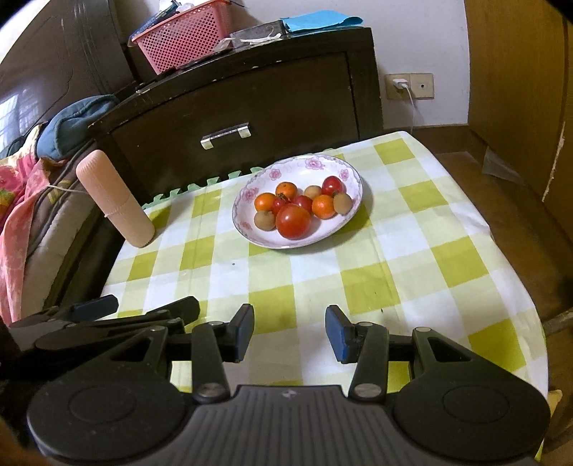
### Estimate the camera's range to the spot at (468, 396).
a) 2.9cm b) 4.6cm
b

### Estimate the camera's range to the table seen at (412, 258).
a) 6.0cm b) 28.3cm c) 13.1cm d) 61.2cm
b

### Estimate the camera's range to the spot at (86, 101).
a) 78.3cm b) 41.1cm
b

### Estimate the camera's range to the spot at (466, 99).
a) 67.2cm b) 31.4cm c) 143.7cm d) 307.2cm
a

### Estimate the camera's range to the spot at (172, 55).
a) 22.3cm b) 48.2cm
b

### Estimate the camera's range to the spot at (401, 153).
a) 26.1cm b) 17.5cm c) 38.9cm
c

